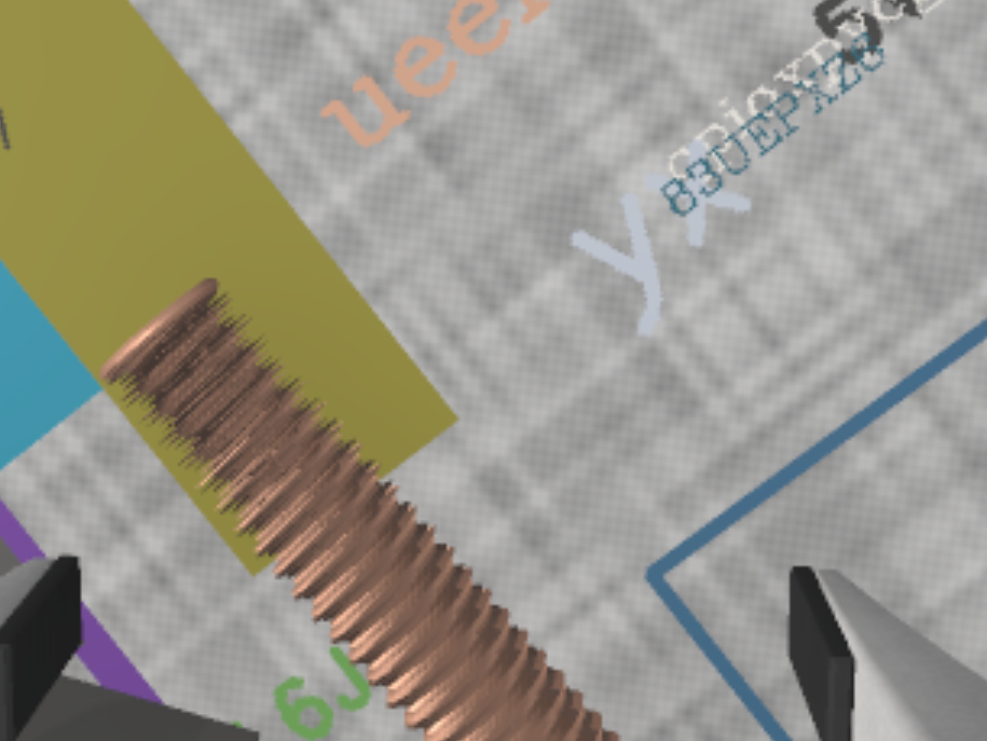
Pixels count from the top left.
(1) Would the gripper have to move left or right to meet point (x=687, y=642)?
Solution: right
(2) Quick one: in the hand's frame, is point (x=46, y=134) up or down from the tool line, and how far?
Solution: up 2 inches
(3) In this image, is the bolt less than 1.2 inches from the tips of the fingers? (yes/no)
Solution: yes
